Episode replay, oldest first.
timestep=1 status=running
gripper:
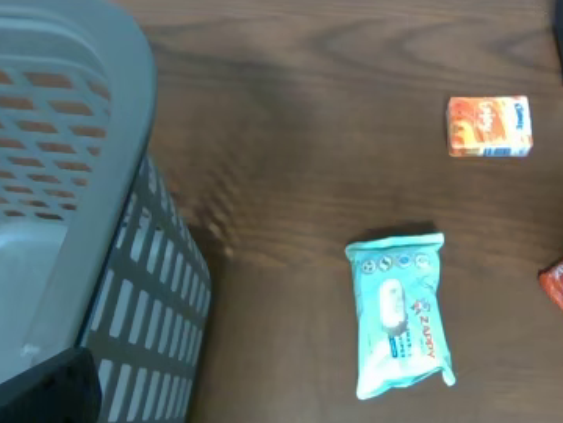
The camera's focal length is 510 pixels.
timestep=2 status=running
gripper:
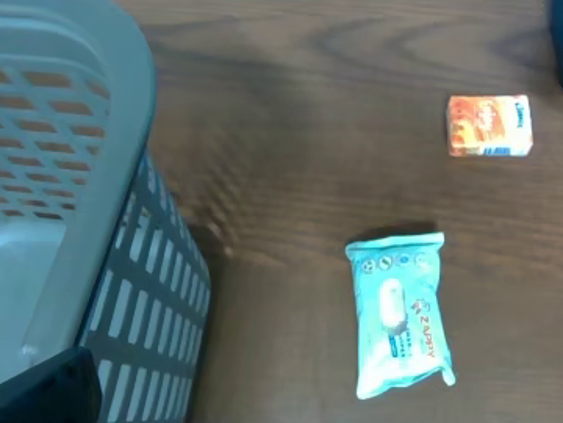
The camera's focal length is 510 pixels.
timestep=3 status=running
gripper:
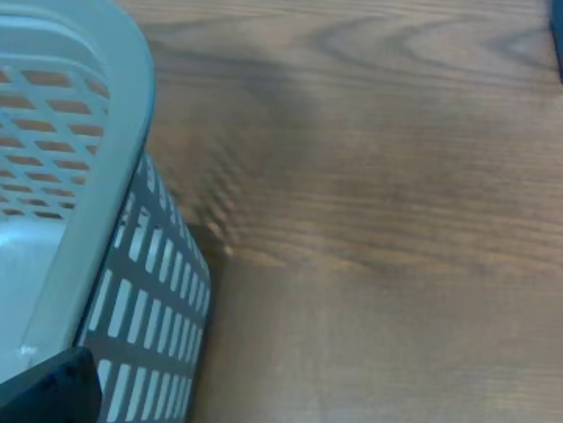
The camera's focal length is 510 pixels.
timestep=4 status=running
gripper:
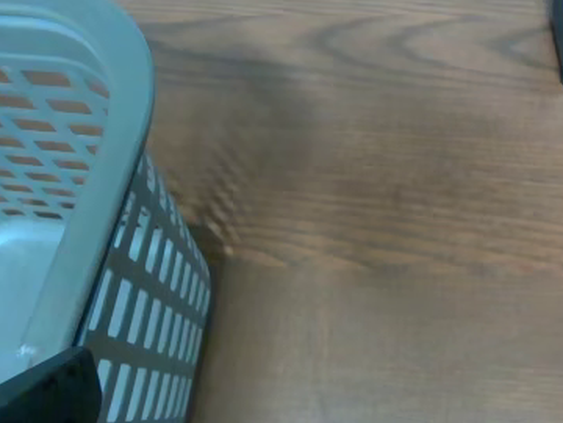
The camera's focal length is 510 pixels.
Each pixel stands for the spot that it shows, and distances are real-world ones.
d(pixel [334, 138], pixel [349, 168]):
37 mm
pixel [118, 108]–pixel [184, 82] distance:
373 mm
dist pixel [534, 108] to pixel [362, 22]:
207 mm
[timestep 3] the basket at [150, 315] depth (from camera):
297 mm
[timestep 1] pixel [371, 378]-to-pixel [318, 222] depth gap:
79 mm
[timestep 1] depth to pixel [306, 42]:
557 mm
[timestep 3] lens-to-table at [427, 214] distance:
459 mm
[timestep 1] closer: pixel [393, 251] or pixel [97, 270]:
pixel [97, 270]
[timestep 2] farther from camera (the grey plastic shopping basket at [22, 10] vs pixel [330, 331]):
pixel [330, 331]
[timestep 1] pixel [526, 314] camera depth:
413 mm
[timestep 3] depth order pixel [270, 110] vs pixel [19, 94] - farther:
pixel [270, 110]
